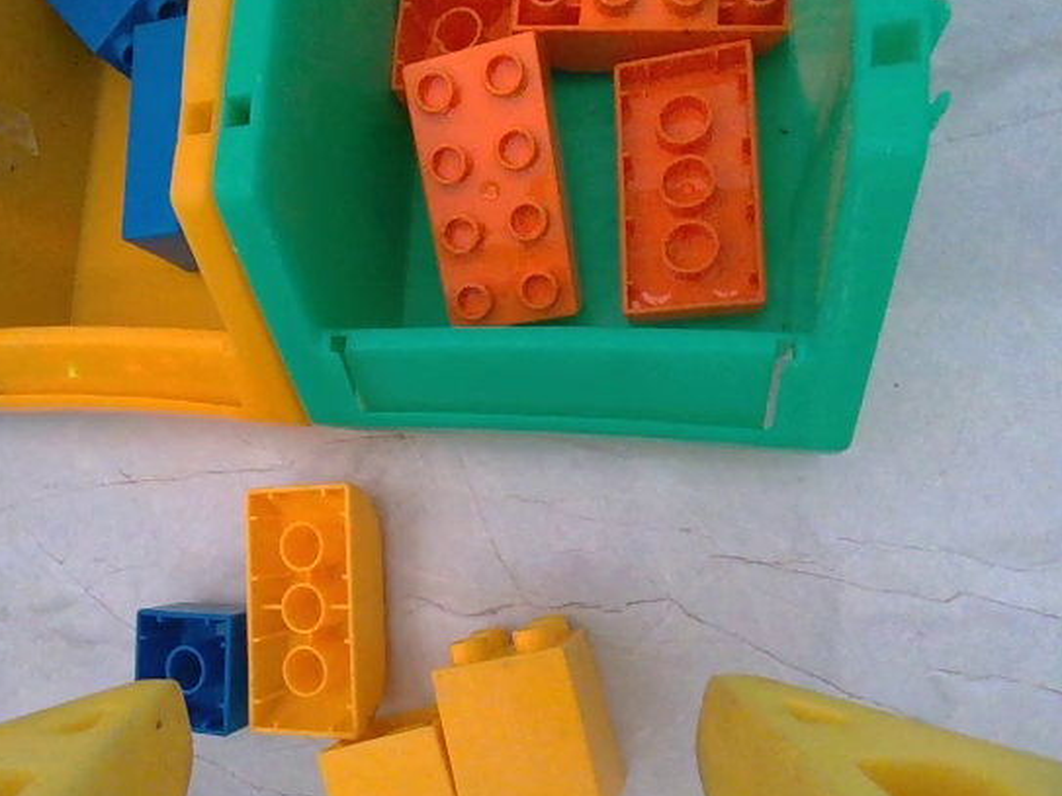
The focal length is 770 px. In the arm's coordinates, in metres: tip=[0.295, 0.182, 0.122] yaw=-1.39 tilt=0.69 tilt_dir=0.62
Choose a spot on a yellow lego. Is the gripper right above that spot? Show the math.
Yellow lego: pixel (527, 724)
Spot straight below the gripper: (566, 638)
Error right in the picture: about -0.008 m
Error up in the picture: about -0.018 m
Picture right, in the arm's axes = (cos(yaw), sin(yaw)) = (cos(-1.39), sin(-1.39)) = (0.180, -0.984)
Picture up, in the arm's axes = (-sin(yaw), cos(yaw)) = (0.984, 0.180)
Move = error right * picture right + error up * picture up = -0.008 * (0.180, -0.984) + (-0.018) * (0.984, 0.180) = (-0.019, 0.005) m
New position = tip + move = (0.295, 0.182) + (-0.019, 0.005) = (0.276, 0.187) m
Distance to move = sqrt((-0.019)^2 + 0.005^2) = 0.01965 m
Lined up (within 0.02 m)? 0.01965 < 0.02, so yes
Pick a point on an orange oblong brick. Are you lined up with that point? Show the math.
Orange oblong brick: pixel (480, 104)
Spot straight below the gripper: (566, 638)
Error right in the picture: about -0.011 m
Error up in the picture: about 0.120 m
Picture right, in the arm's axes = (cos(yaw), sin(yaw)) = (cos(-1.39), sin(-1.39)) = (0.180, -0.984)
Picture up, in the arm's axes = (-sin(yaw), cos(yaw)) = (0.984, 0.180)
Move = error right * picture right + error up * picture up = -0.011 * (0.180, -0.984) + 0.120 * (0.984, 0.180) = (0.116, 0.032) m
New position = tip + move = (0.295, 0.182) + (0.116, 0.032) = (0.411, 0.214) m
Distance to move = sqrt(0.116^2 + 0.032^2) = 0.120 m
Lined up (within 0.02 m)? 0.120 >= 0.02, so no
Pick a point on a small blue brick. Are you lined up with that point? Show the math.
Small blue brick: pixel (192, 642)
Spot straight below the gripper: (566, 638)
Error right in the picture: about -0.106 m
Error up in the picture: about -0.005 m
Picture right, in the arm's axes = (cos(yaw), sin(yaw)) = (cos(-1.39), sin(-1.39)) = (0.180, -0.984)
Picture up, in the arm's axes = (-sin(yaw), cos(yaw)) = (0.984, 0.180)
Move = error right * picture right + error up * picture up = -0.106 * (0.180, -0.984) + (-0.005) * (0.984, 0.180) = (-0.024, 0.103) m
New position = tip + move = (0.295, 0.182) + (-0.024, 0.103) = (0.271, 0.285) m
Distance to move = sqrt((-0.024)^2 + 0.103^2) = 0.106 m
Lined up (within 0.02 m)? 0.106 >= 0.02, so no
